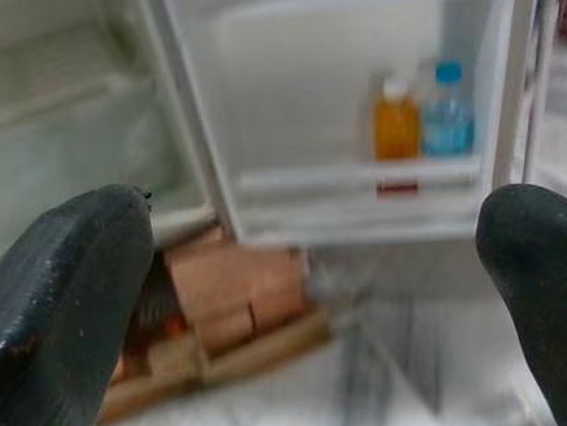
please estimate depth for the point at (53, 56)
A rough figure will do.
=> Around 0.87 m.
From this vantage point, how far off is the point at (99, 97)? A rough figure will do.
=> Around 0.80 m.
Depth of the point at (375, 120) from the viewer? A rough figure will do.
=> Around 0.68 m.
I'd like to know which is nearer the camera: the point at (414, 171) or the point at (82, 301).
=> The point at (82, 301).
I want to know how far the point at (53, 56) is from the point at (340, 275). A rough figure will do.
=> Around 0.66 m.
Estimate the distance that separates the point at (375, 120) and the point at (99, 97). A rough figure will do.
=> Around 0.42 m.
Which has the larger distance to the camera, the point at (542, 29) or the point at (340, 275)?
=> The point at (340, 275).
